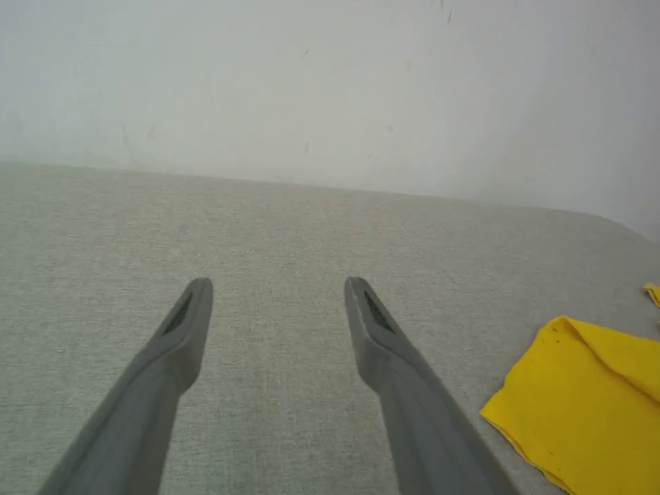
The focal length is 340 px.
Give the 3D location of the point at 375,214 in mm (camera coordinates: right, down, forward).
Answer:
(49, -36, 390)

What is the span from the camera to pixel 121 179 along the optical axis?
340 mm

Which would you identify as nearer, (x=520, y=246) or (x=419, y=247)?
(x=419, y=247)

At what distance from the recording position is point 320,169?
567 mm

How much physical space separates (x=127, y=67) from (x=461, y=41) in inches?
17.69

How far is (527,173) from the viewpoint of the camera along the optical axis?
0.664 meters

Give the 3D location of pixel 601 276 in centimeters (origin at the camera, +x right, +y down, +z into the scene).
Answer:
(30.2, 3.3, 39.8)

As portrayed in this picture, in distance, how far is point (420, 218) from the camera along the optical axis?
40.8cm

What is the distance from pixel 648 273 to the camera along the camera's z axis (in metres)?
0.442

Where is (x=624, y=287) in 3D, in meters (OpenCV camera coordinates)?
(0.324, 0.044, 0.393)

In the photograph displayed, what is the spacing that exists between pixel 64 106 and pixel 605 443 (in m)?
0.653

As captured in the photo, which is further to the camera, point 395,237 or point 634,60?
point 634,60

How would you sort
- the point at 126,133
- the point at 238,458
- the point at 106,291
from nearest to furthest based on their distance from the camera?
the point at 238,458, the point at 106,291, the point at 126,133

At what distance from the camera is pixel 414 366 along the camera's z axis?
2.93 inches

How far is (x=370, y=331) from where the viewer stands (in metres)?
0.084

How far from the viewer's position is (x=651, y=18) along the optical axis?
52.2 cm

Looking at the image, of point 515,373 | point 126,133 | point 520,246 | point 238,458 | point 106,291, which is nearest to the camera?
point 238,458

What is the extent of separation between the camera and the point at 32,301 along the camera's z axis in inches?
7.55

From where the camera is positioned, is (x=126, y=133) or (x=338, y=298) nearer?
(x=338, y=298)

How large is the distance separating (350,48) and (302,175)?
0.195m

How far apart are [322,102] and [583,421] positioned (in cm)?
46.0

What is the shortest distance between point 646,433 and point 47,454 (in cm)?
35.1

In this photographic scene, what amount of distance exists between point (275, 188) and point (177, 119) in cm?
20.8
